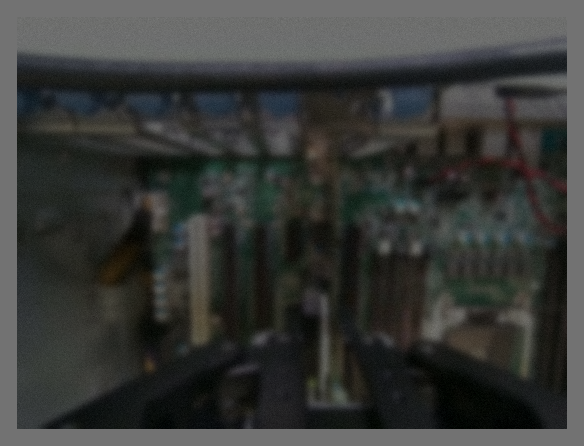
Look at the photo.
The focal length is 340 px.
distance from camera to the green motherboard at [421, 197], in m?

0.228 meters

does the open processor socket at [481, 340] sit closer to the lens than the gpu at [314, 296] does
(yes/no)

no

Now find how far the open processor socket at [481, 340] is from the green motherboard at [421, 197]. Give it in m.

0.112 meters

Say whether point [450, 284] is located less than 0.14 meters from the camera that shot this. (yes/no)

no

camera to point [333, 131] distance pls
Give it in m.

0.122 meters

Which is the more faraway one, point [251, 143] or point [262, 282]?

point [262, 282]

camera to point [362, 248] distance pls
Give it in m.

0.231 meters

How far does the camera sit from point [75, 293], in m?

0.161 meters

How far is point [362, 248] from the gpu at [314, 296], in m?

0.094 meters

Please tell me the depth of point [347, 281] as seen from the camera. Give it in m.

0.227 meters

